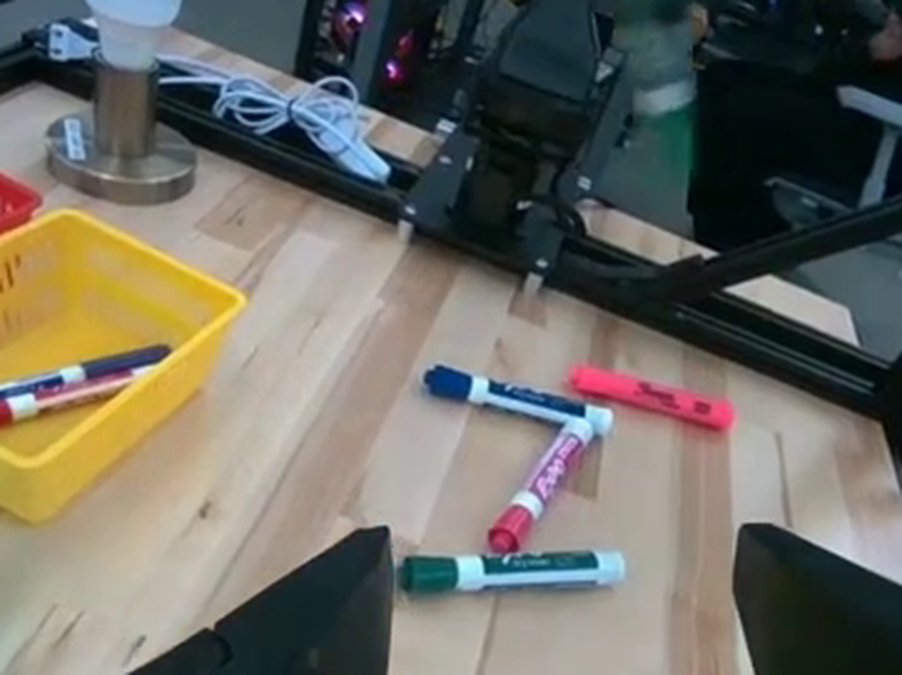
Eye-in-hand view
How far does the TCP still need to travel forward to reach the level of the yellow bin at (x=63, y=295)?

33.6 centimeters

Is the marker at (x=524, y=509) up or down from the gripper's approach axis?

down

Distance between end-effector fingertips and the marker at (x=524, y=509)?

31.8 centimeters

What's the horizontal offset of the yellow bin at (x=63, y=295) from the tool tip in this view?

left: 24.7 centimeters

